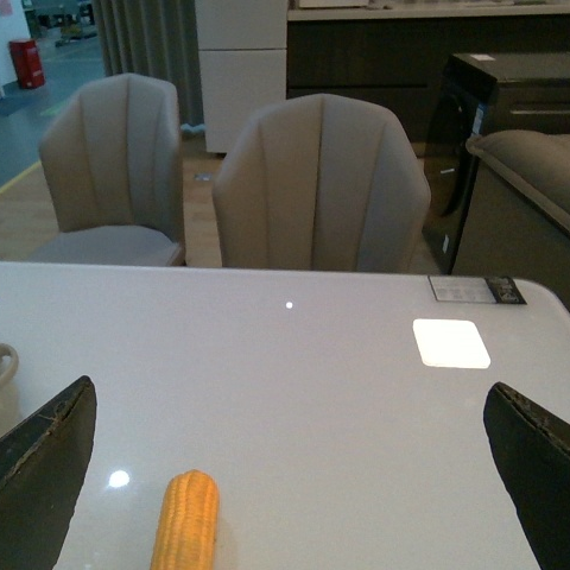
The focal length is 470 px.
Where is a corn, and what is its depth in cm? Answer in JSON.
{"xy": [185, 523], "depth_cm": 37.4}
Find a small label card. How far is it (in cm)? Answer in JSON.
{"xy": [477, 289], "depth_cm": 76.8}
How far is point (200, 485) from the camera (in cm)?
40.6
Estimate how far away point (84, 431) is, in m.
0.093
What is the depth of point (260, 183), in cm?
100.8
